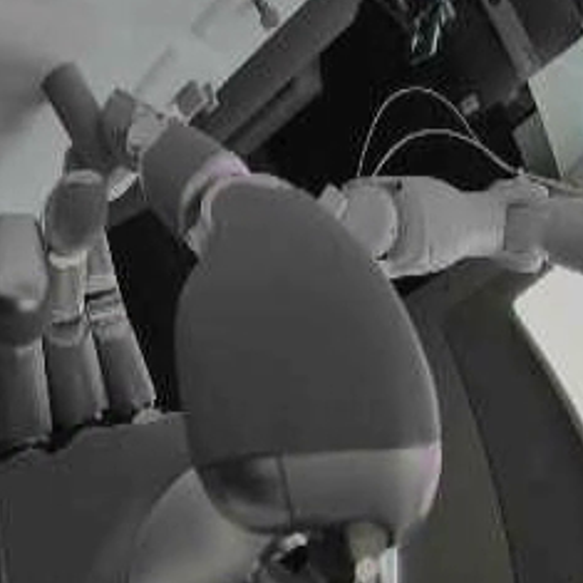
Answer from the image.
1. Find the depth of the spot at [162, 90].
Its depth is about 20.4 centimetres.
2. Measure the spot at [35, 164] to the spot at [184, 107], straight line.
My estimate is 12.2 centimetres.
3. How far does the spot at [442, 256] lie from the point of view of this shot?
Maybe 43.8 centimetres.
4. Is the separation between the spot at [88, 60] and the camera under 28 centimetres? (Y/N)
Y
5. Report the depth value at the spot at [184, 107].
It's about 23.1 centimetres away.
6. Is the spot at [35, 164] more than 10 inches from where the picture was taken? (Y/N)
N
